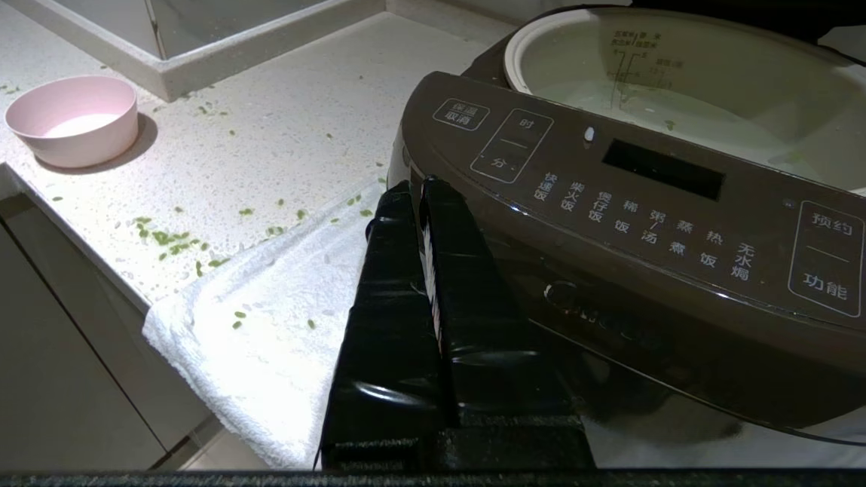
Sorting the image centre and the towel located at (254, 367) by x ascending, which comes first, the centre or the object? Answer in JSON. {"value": "the object"}
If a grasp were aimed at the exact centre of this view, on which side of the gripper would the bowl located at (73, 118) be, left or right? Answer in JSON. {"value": "left"}
